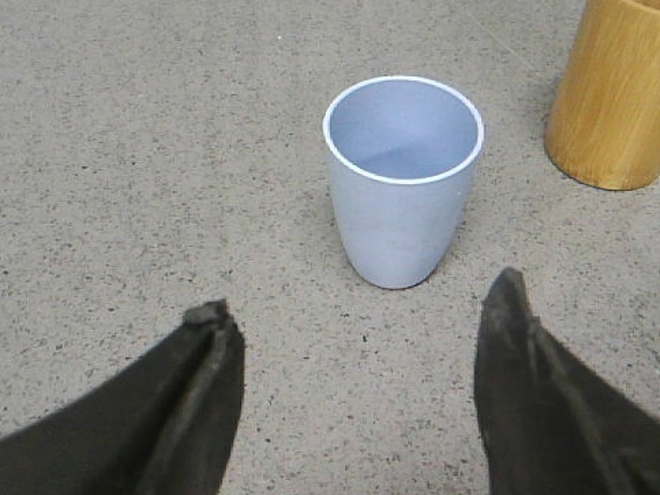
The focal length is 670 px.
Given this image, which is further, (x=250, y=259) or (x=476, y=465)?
(x=250, y=259)

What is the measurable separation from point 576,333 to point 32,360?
29.3cm

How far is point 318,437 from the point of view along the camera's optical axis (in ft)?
1.111

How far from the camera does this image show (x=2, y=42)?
1.795ft

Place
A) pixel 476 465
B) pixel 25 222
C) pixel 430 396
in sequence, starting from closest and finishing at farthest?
pixel 476 465
pixel 430 396
pixel 25 222

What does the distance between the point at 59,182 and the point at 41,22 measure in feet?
0.633

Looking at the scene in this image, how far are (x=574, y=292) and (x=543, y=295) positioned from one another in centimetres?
1.9

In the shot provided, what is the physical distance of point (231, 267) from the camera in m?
0.403

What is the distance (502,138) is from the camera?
46.5 cm

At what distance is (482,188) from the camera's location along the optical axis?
43.6 centimetres

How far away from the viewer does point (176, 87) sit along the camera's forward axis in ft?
1.670

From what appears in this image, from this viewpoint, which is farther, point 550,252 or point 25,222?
point 25,222

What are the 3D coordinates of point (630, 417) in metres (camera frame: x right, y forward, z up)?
(0.036, 0.081, -0.021)

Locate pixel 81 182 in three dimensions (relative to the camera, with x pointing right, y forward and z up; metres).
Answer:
(-0.163, 0.450, 0.044)

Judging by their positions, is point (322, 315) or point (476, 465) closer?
point (476, 465)

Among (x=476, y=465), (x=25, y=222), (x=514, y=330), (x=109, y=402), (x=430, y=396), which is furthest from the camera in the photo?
(x=25, y=222)

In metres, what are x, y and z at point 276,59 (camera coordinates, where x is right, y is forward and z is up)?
(-0.043, 0.529, 0.150)

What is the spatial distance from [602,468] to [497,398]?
0.034 m

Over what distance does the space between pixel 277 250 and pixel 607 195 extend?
218 mm

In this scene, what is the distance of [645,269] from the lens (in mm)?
393

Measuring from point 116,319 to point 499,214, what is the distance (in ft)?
0.778

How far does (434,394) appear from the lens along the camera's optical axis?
13.75 inches

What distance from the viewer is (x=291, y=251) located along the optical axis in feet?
1.341
